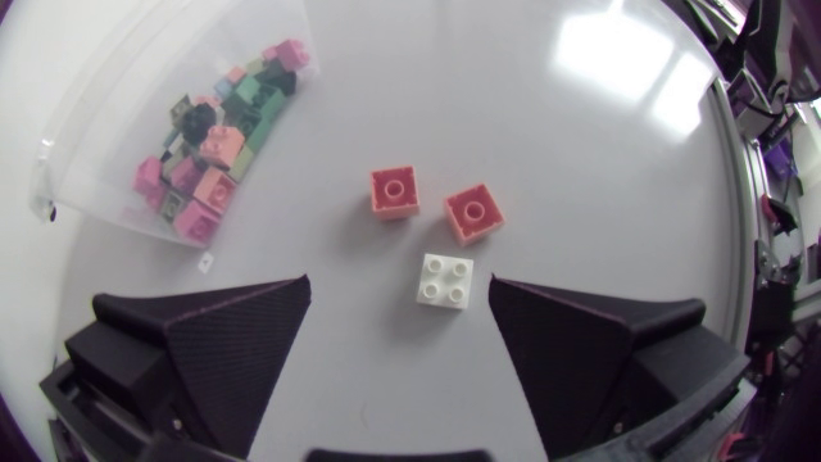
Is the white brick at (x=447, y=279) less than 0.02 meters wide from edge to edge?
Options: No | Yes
No
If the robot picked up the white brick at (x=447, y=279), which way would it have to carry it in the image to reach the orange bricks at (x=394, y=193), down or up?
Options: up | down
up
